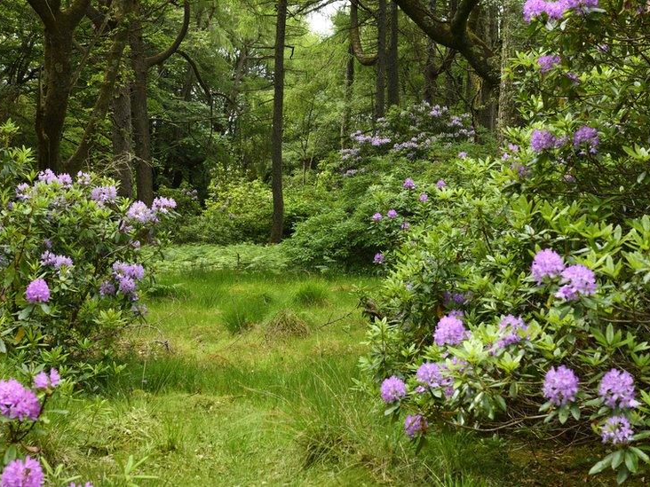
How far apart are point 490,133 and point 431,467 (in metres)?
10.5

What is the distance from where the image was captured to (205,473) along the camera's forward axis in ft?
8.11

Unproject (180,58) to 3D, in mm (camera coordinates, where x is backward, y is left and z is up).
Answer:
(-17928, 4538, 5802)

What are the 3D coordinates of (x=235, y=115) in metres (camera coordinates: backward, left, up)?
(-22.57, 3.53, 5.04)

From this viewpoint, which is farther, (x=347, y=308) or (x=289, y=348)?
(x=347, y=308)

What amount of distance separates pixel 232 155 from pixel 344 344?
17134 millimetres

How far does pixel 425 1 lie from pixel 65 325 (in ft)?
45.8

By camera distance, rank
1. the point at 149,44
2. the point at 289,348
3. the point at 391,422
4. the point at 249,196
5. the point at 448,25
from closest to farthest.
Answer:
the point at 391,422 → the point at 289,348 → the point at 448,25 → the point at 149,44 → the point at 249,196

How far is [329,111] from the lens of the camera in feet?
62.9

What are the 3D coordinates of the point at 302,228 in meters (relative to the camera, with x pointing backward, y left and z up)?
(-8.91, 0.36, 0.23)

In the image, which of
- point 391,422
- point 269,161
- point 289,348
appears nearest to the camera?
point 391,422

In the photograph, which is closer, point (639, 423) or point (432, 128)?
point (639, 423)

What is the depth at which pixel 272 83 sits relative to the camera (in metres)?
23.7

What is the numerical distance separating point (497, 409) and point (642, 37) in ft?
5.02

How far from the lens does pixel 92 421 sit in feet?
8.82

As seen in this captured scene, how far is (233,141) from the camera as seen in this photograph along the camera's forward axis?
22786 mm

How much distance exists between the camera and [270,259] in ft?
28.3

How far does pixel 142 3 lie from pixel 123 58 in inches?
85.8

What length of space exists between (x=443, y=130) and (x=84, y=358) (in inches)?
392

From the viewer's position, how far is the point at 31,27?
8.99 metres

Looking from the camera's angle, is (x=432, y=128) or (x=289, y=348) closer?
(x=289, y=348)

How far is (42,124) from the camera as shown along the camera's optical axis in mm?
4848

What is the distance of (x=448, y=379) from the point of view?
6.73ft
